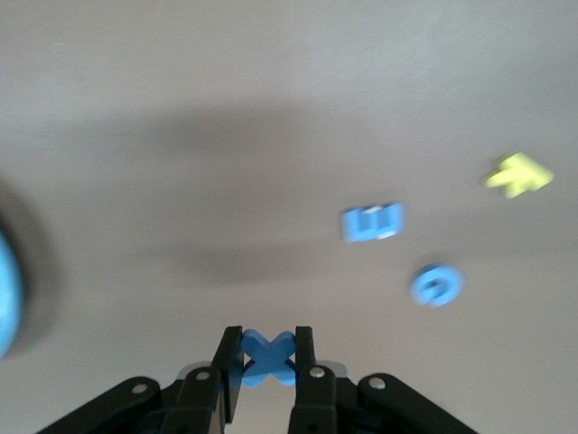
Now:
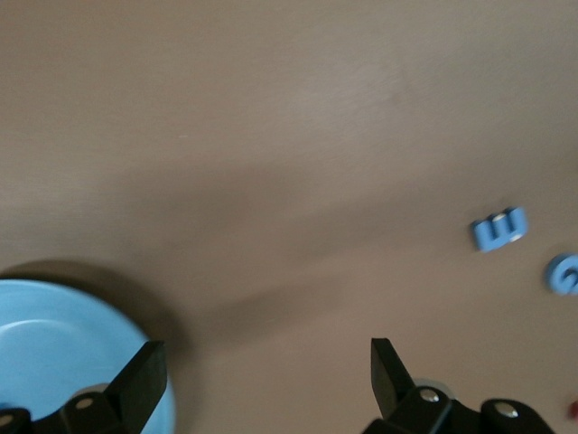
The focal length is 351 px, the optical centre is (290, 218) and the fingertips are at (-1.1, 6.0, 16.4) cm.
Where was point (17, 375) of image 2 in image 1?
out of view
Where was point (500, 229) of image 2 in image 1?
[370, 222]
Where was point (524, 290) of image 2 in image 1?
[384, 290]
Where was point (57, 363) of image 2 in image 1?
out of view
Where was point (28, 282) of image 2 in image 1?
out of view
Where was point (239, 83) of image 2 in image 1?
out of view
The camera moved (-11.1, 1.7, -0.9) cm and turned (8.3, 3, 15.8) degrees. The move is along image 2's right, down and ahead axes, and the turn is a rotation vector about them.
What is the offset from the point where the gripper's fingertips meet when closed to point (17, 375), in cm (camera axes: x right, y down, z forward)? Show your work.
Match in image 1: out of view, so can't triangulate
Estimated depth ≈ 25.5 cm
Right of the camera ≈ -20.1 cm
Down from the camera ≈ 11.6 cm
Offset = (right, down, depth) − fingertips = (-20.1, 11.6, 25.5) − (-1.1, 6.0, 16.4) = (-19.0, 5.6, 9.1) cm
Would the fingertips close on that exact spot? no
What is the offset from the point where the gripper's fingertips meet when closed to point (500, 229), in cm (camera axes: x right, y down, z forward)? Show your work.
Match in image 1: (370, 222)
Lens distortion: small
Corrected for the turn = (370, 222) rotated by (-8.3, -3, -15.8) degrees = (357, 253)
Parallax in x = 357 − 500 = -143 px
Pixels from centre = 357 − 290 = 67 px
Depth = (focal length × move right − pixels from centre × move ahead) / parallax = (351 × (-11.1) − 67 × (-0.9)) / (-143) = (-3896.1 − (-60.3)) / (-143) = -3835.8 / (-143) = 26.8 cm
Right of the camera = (x − centre x) × depth / focal length = (500 − 290) × 26.8 / 351 = 16.0 cm
Down from the camera = (y − centre y) × depth / focal length = (229 − 218) × 26.8 / 351 = 0.8 cm
Offset = (right, down, depth) − fingertips = (16.0, 0.8, 26.8) − (-1.1, 6.0, 16.4) = (17.1, -5.2, 10.4) cm
Would the fingertips close on that exact spot? no
